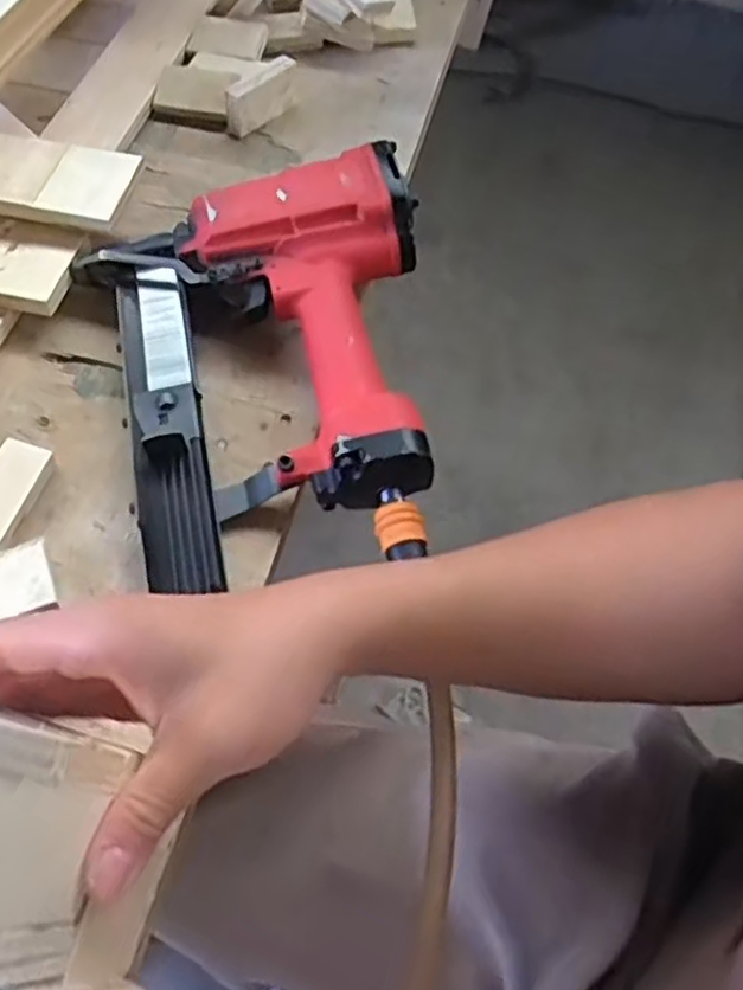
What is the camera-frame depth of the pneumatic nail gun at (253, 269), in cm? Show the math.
Edges: (293, 165), (390, 560)
Physical span parallel to the image plane ≈ 25.9 cm
Span in pixels = √((390 - 293)² + (560 - 165)²) = 407 px
Focal length ≈ 830 px
Depth = focal length · physical span / span in pixels = 830 · 25.9 / 407 = 52.8 cm
